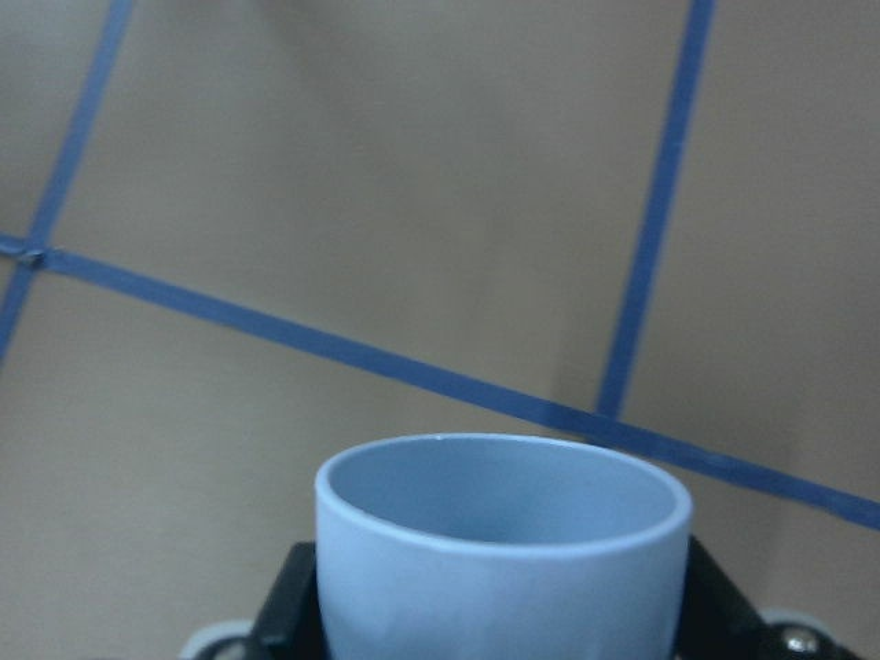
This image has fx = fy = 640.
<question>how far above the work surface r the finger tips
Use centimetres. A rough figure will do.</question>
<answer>Approximately 8 cm.</answer>
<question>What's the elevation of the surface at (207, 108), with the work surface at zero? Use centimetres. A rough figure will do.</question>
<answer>Approximately 0 cm.</answer>
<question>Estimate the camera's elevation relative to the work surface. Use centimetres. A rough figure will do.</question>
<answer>Approximately 25 cm.</answer>
